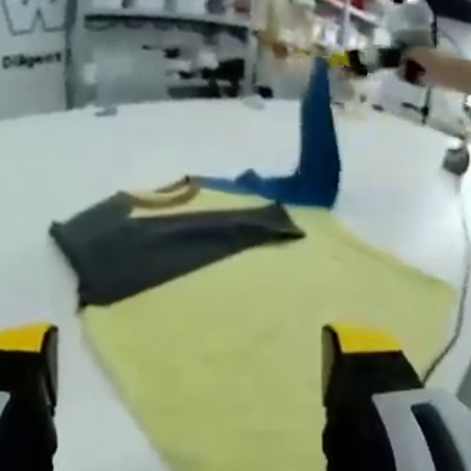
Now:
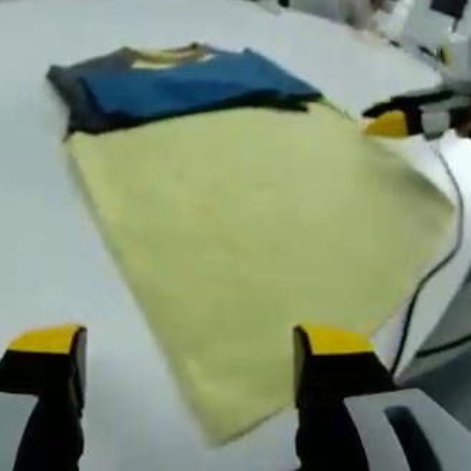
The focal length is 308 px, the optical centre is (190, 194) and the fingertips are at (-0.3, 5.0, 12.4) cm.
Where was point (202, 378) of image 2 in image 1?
out of view
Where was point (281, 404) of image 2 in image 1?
out of view
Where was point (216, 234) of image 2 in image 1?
[229, 394]
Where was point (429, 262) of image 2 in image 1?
[433, 355]
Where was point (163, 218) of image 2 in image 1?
[180, 388]
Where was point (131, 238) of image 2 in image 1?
[153, 412]
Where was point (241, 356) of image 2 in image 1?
out of view
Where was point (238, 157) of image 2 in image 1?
[240, 311]
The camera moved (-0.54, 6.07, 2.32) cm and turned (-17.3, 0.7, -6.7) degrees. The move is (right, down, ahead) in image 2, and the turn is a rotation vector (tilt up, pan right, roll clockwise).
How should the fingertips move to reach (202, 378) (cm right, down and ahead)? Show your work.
In image 1: out of view, so can't triangulate
Depth by eye ≈ 13.7 cm
Right of the camera ≈ 0.6 cm
Down from the camera ≈ 9.4 cm
From the fingertips = (right, down, depth) - fingertips = (0.6, 9.4, 13.7) - (-0.3, 5.0, 12.4) = (0.9, 4.4, 1.3) cm
Would closing now pinch that exact spot? no
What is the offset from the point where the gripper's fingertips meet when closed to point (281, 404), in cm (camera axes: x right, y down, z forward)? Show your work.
In image 1: out of view, so can't triangulate
Depth by eye ≈ 13.0 cm
Right of the camera ≈ 4.8 cm
Down from the camera ≈ 11.1 cm
From the fingertips = (right, down, depth) - fingertips = (4.8, 11.1, 13.0) - (-0.3, 5.0, 12.4) = (5.1, 6.1, 0.6) cm
Would closing now pinch that exact spot? no
